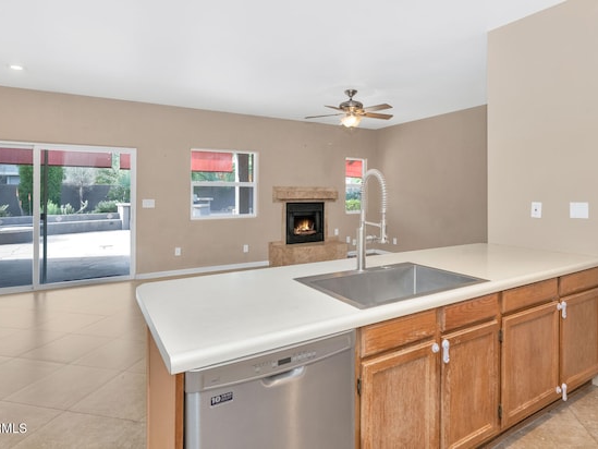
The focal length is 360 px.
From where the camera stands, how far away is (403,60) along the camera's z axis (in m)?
3.69

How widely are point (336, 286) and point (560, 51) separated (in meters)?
2.34

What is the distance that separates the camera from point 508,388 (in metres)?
1.73

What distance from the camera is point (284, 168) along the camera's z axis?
21.3ft

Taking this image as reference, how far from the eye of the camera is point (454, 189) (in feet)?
19.9

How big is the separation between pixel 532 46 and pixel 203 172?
4617mm

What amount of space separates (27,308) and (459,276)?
444cm

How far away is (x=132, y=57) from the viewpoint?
3.58m

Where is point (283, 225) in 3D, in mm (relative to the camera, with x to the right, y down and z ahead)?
(-276, 9, 6441)

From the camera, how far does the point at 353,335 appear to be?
122 centimetres

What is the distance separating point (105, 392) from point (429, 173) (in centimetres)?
588

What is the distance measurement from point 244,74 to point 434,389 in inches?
148

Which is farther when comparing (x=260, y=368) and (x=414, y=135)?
(x=414, y=135)

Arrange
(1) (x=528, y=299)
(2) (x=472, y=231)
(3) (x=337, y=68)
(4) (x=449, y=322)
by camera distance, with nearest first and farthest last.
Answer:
(4) (x=449, y=322) < (1) (x=528, y=299) < (3) (x=337, y=68) < (2) (x=472, y=231)

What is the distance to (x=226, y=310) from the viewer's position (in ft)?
4.17

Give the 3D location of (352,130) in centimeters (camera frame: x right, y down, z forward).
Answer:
(108, -190, 721)

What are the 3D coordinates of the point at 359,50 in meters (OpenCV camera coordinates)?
(0.59, -1.67, 3.44)

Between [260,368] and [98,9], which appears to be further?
[98,9]

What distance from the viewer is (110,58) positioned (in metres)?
3.60

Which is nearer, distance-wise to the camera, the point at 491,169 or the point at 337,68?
the point at 491,169

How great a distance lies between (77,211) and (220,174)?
7.05 feet

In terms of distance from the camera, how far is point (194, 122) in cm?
566

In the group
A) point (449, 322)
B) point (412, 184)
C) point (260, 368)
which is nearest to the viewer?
point (260, 368)
